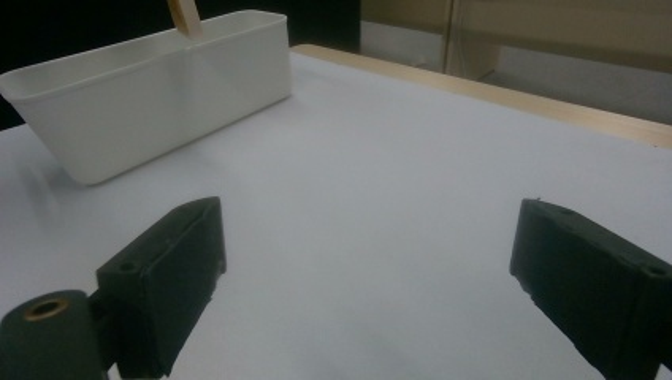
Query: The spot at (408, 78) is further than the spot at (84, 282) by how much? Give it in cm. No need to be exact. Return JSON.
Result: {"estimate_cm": 27}
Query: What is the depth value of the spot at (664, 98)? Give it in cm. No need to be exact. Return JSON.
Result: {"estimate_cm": 171}
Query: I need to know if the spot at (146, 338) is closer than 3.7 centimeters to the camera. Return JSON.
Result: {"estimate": false}
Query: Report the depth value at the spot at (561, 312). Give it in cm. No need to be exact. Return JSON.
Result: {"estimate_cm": 8}
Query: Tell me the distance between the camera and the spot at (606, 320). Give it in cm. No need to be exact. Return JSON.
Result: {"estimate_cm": 7}
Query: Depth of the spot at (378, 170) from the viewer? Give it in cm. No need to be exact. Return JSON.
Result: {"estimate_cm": 31}
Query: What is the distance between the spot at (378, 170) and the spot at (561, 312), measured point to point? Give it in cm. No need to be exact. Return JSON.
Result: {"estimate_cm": 24}
